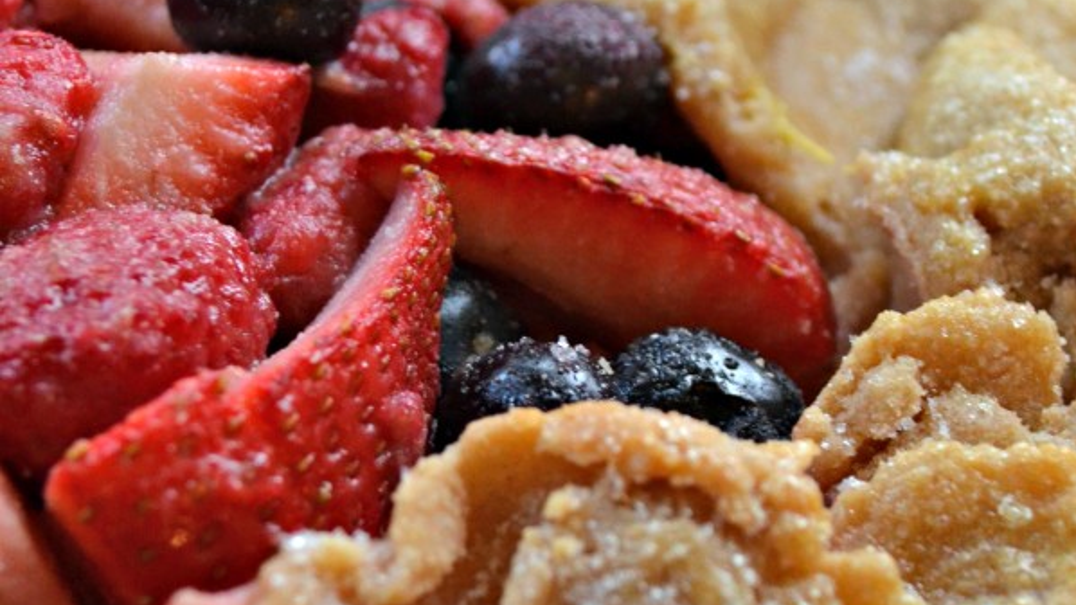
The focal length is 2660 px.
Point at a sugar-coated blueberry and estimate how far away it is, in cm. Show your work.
Position in the image: (564, 74)
Edge pixels: (457, 83), (668, 65)
Apparent span = sqrt((668 - 457)^2 + (83 - 65)^2) = 212 px
Real span ≈ 1.5 cm
Distance from the camera = focal length * real span / apparent span = 2660 * 1.5 / 212 = 18.8 cm
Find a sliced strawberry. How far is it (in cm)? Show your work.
Position in the image: (628, 240)
Edge pixels: (382, 148), (832, 317)
Apparent span = sqrt((832 - 382)^2 + (317 - 148)^2) = 481 px
Real span ≈ 3.2 cm
Distance from the camera = focal length * real span / apparent span = 2660 * 3.2 / 481 = 17.7 cm
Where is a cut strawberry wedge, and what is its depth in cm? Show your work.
Position in the image: (267, 436)
Edge pixels: (94, 580), (448, 263)
Apparent span = sqrt((448 - 94)^2 + (580 - 263)^2) = 475 px
Real span ≈ 2.8 cm
Distance from the camera = focal length * real span / apparent span = 2660 * 2.8 / 475 = 15.7 cm
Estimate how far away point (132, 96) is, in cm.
17.4
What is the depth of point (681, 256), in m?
0.18
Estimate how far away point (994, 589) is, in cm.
16.2
